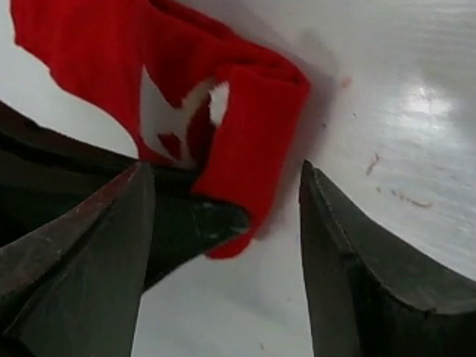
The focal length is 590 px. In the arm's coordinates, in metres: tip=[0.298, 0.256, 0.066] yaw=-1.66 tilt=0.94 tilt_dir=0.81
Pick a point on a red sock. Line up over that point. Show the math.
Red sock: at (130, 51)
Where the gripper would land: (359, 125)
Gap right in the picture ≈ -0.100 m
Gap up in the picture ≈ 0.008 m
Picture right, in the arm's axes = (cos(yaw), sin(yaw)) = (cos(-1.66), sin(-1.66)) = (-0.089, -0.996)
Picture up, in the arm's axes = (-sin(yaw), cos(yaw)) = (0.996, -0.089)
Move = gap right × picture right + gap up × picture up = -0.100 × (-0.089, -0.996) + 0.008 × (0.996, -0.089) = (0.017, 0.099) m
Target = tip + move = (0.298, 0.256) + (0.017, 0.099) = (0.315, 0.355) m
Length of the move = √(0.017² + 0.099²) = 0.100 m
Lined up already (within 0.02 m)? 0.100 ≥ 0.02, so no
